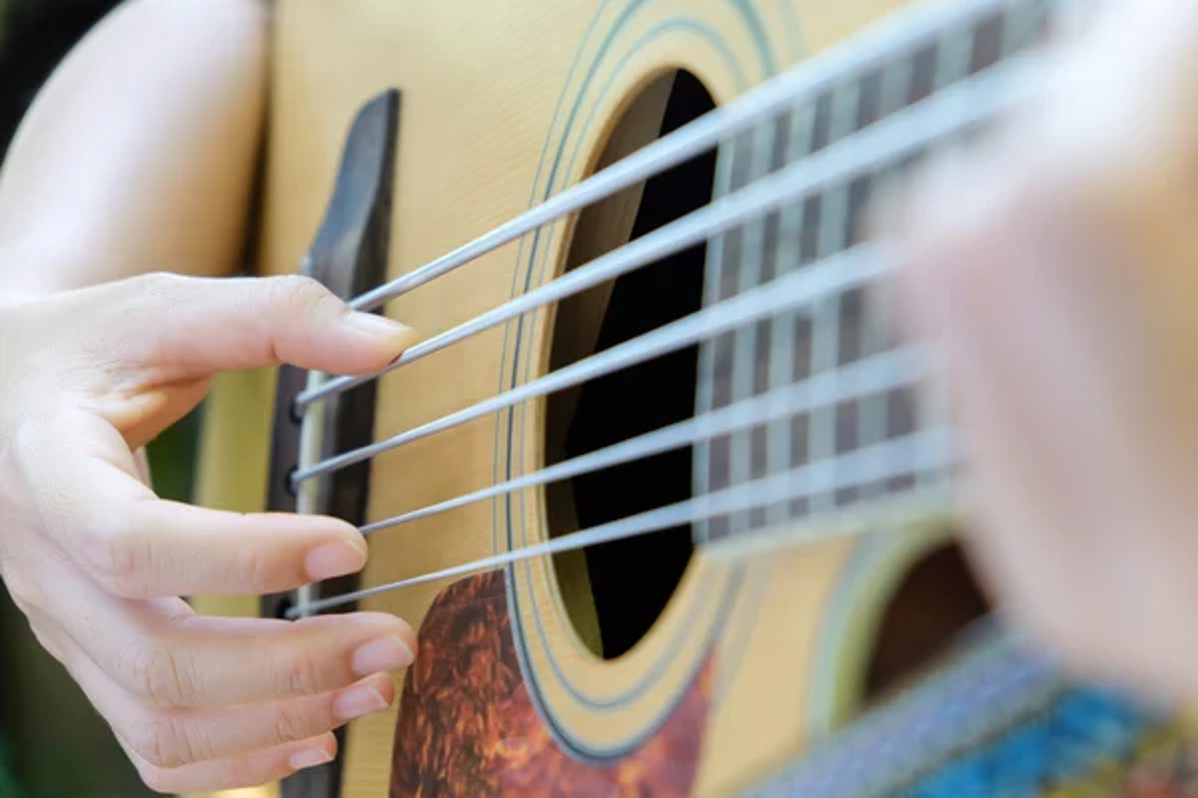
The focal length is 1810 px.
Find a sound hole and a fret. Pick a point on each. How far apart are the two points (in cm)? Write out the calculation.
Sound hole: at (633, 392), depth ≈ 35.7 cm
Fret: at (831, 304), depth ≈ 23.0 cm
Gap across the image ≈ 2.5 cm
Depth gap = 35.7 − 23.0 = 12.7 cm
Distance = √(gap across the image² + depth gap²) = √(2.5² + 12.7²) = 12.9 cm
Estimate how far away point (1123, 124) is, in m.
0.193
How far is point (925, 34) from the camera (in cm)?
22.7
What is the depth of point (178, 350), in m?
0.340
